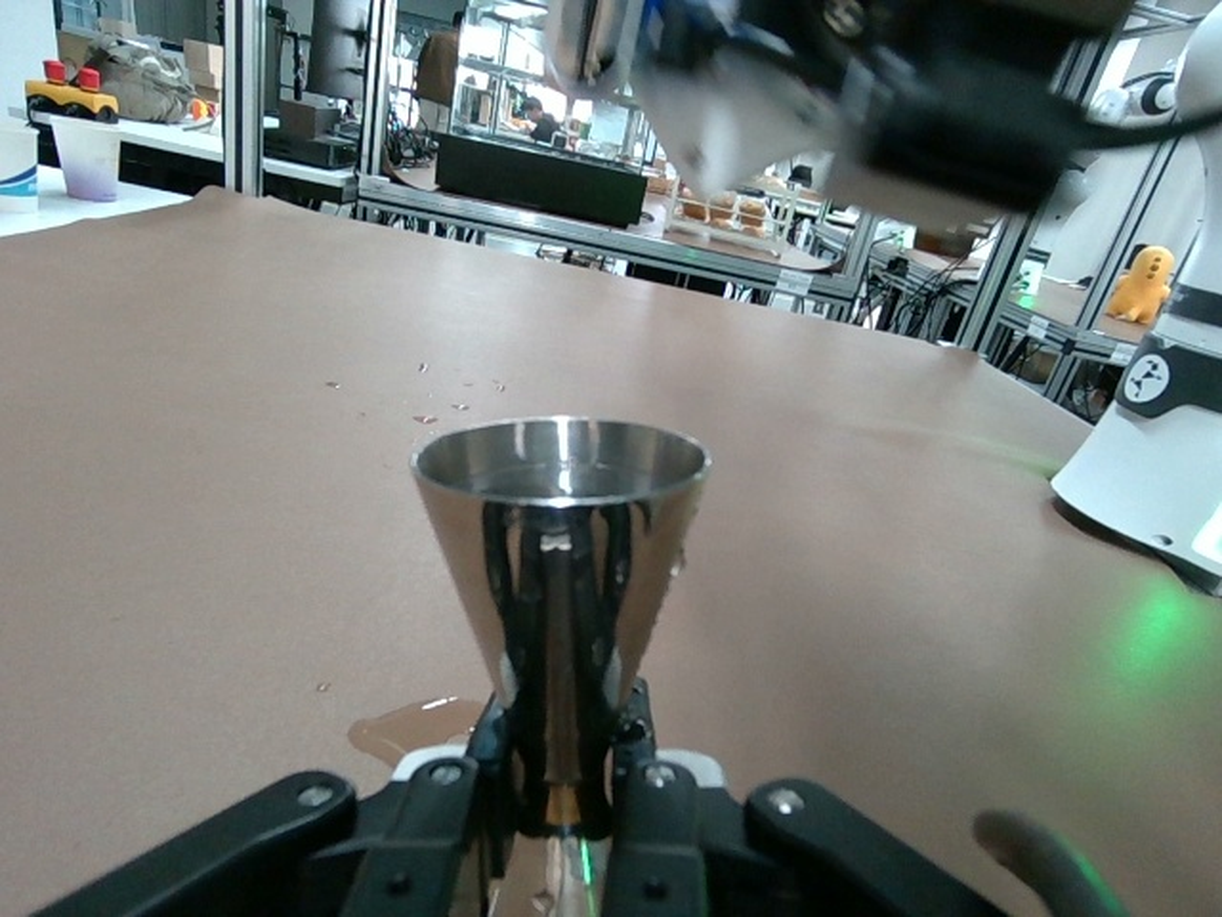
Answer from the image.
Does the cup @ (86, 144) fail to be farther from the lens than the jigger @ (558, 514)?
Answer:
no
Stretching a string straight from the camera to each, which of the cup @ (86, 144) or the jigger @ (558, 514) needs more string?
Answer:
the cup
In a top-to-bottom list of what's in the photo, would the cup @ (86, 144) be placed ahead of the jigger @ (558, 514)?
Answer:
yes
